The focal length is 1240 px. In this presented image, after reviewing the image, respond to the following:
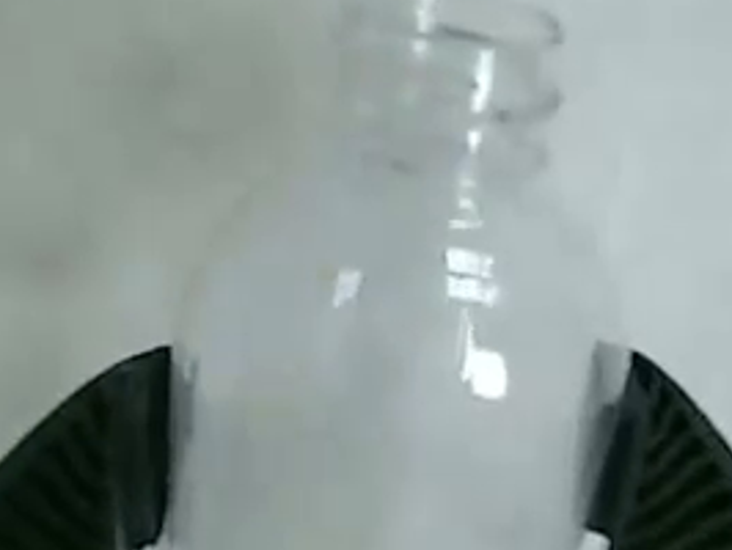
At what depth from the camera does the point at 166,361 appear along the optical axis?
0.14 metres

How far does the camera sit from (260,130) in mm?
143

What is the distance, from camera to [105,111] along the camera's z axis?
0.14 metres

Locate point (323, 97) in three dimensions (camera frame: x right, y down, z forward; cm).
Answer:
(-0.5, -2.0, 14.2)

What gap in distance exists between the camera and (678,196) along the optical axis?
155 millimetres

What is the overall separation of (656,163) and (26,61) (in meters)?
0.07

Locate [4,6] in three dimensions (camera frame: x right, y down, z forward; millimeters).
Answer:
(-38, -28, 133)

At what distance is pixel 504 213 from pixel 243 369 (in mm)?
35

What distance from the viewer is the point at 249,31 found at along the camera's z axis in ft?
0.45

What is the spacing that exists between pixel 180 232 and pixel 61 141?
1.7cm

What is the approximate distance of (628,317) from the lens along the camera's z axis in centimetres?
16.0

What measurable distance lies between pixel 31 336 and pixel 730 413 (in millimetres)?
92

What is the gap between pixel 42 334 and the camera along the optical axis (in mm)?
146

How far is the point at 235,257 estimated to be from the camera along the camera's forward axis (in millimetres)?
143

